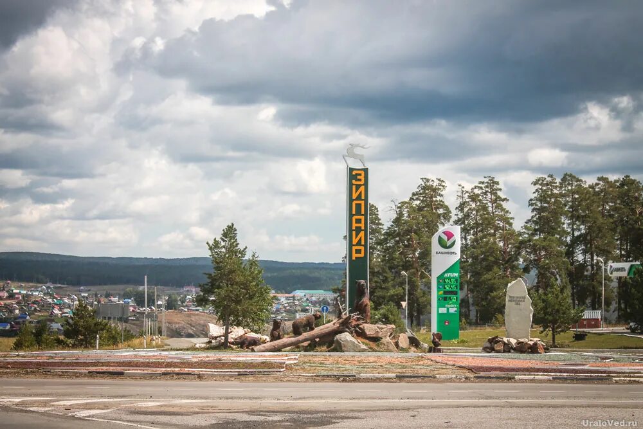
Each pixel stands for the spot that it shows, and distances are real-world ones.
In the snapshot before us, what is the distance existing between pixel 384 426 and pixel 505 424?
261 centimetres

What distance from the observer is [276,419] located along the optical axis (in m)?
16.6

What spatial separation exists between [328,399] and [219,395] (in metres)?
3.08

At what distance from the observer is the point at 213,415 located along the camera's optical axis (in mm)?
17109

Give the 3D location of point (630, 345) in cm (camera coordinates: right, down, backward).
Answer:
(2021, 854, -4934)

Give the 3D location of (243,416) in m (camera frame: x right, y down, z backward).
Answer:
(-1.77, 4.57, -17.09)

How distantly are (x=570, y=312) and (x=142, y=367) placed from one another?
30.6 m

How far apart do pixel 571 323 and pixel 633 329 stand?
3887 mm

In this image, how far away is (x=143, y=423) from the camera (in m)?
16.0

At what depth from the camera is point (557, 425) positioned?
52.6 feet

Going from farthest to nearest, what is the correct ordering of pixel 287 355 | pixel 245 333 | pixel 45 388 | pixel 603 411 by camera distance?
pixel 245 333
pixel 287 355
pixel 45 388
pixel 603 411

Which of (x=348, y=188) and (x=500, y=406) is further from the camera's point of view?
(x=348, y=188)

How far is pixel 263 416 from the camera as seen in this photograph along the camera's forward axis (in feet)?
56.0

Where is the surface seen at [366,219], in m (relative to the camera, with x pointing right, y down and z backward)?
(3.08, 0.35, -52.00)

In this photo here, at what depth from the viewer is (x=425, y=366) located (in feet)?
100

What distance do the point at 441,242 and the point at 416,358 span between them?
19.5 meters

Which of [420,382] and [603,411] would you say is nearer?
[603,411]

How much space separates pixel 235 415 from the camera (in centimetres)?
1717

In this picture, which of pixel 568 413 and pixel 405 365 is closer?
pixel 568 413

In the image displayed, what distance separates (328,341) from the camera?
40812 mm

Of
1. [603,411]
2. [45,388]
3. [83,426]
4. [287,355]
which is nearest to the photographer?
[83,426]

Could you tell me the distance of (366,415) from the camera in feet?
56.5

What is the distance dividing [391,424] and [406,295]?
207 ft
